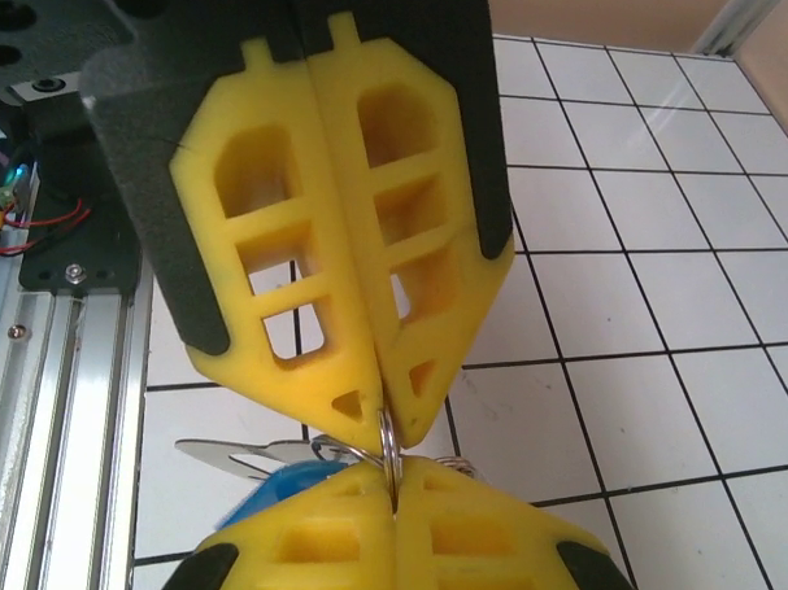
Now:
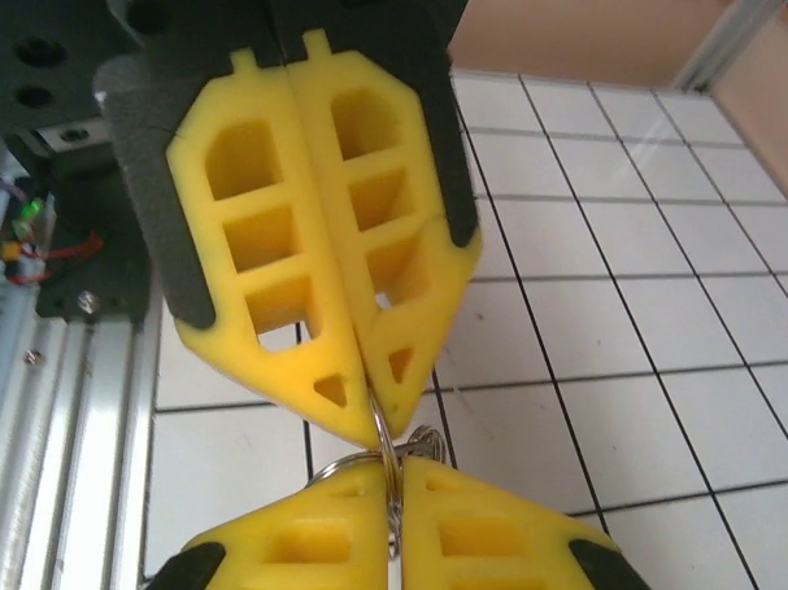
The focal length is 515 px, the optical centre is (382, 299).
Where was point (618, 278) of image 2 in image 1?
[631, 252]
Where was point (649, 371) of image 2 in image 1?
[661, 350]
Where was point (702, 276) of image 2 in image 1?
[720, 252]
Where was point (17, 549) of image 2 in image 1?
[4, 530]
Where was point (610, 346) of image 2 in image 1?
[621, 324]
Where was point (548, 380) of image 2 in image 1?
[555, 359]
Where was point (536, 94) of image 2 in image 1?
[550, 57]
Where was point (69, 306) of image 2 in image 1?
[56, 279]
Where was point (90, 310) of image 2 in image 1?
[77, 282]
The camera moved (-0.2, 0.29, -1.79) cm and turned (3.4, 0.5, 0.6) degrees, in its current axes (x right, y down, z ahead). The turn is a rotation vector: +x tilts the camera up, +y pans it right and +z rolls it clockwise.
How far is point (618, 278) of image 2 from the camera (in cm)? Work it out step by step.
In image 1: (631, 252)
Lens distortion: small
Without the rotation = (631, 252) rotated by (-3.4, -0.5, -0.6) degrees = (624, 280)
Parallax in x = 624 − 618 = 6 px, too small to triangulate
Estimated depth ≈ 48.8 cm
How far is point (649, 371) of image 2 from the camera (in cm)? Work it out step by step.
In image 1: (661, 350)
Lens distortion: small
Without the rotation = (661, 350) rotated by (-3.4, -0.5, -0.6) degrees = (658, 378)
Parallax in x = 658 − 649 = 9 px, too small to triangulate
Estimated depth ≈ 43.5 cm
